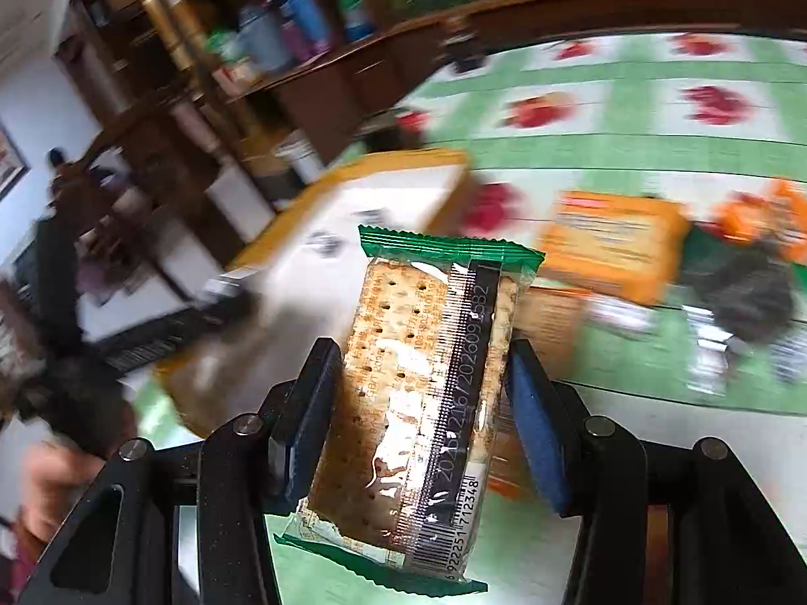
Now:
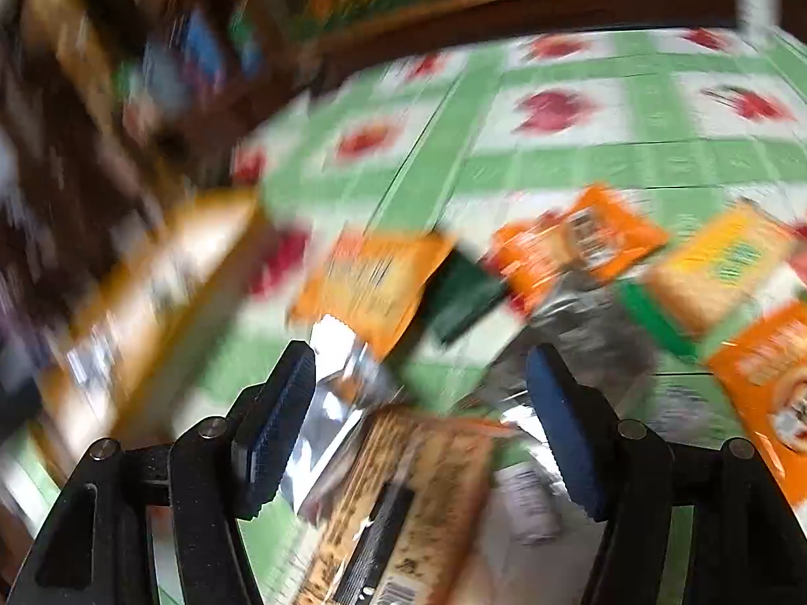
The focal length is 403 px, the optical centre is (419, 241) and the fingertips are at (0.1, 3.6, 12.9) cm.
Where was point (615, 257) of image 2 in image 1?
[804, 238]
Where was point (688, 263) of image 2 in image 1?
out of view
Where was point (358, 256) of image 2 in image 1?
[597, 214]
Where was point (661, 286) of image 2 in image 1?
out of view
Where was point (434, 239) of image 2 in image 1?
[667, 207]
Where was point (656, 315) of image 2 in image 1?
out of view
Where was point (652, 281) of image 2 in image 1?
out of view
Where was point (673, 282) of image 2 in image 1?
out of view
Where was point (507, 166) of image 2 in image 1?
[691, 150]
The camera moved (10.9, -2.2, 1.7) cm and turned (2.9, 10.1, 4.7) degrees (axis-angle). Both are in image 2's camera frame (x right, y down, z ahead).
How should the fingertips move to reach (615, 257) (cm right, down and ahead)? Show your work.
In image 1: (804, 238)
Lens distortion: too large to triangulate
Depth ~ 19.9 cm
Right of the camera ~ 10.6 cm
Down from the camera ~ 0.9 cm
From the fingertips = (right, down, depth) - fingertips = (10.6, 0.9, 19.9) - (0.1, 3.6, 12.9) = (10.5, -2.7, 7.0) cm
Between the fingers? no
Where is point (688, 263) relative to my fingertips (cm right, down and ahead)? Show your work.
In image 1: out of view, so can't triangulate
Depth ~ 16.6 cm
Right of the camera ~ 13.2 cm
Down from the camera ~ 1.1 cm
From the fingertips = (right, down, depth) - fingertips = (13.2, 1.1, 16.6) - (0.1, 3.6, 12.9) = (13.1, -2.5, 3.7) cm
Between the fingers? no
